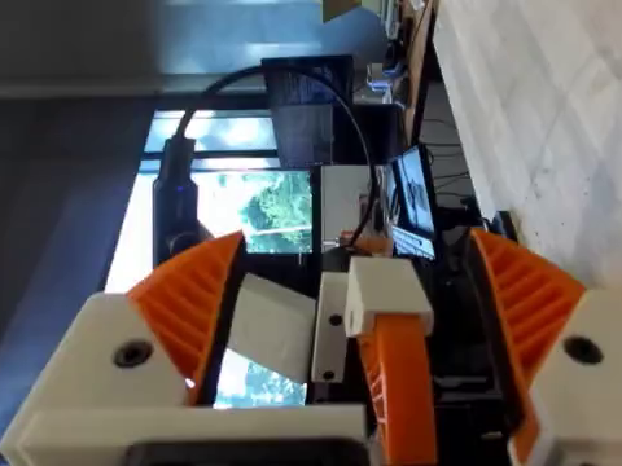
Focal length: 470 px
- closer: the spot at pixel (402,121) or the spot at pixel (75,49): The spot at pixel (402,121).
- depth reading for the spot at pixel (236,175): 3.24 m.
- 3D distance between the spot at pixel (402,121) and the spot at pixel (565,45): 1.30 m.
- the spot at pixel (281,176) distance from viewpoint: 3.24 m.
